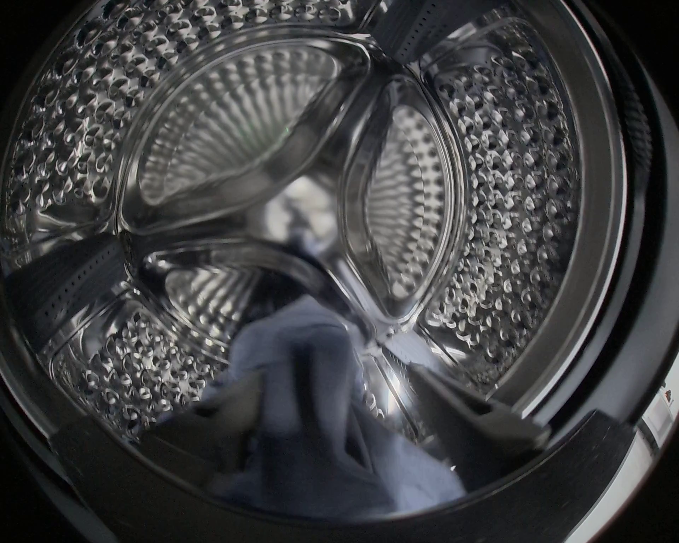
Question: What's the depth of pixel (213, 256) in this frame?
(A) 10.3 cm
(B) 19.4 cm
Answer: (B)

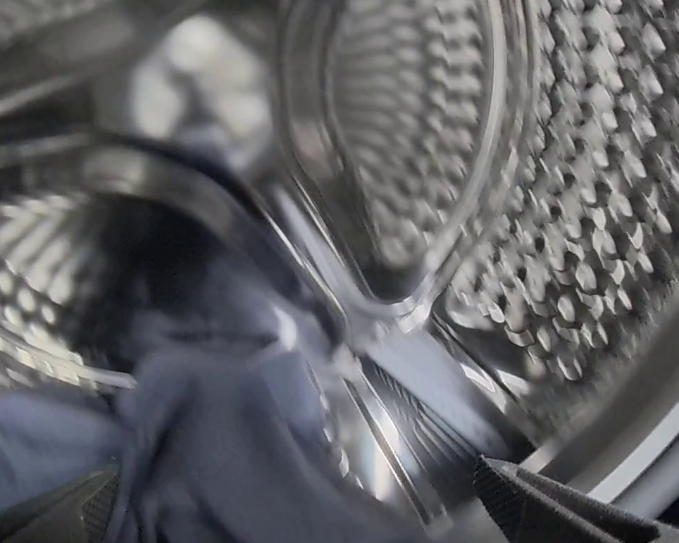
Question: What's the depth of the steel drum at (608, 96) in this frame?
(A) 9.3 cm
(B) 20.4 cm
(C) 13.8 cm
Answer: (B)

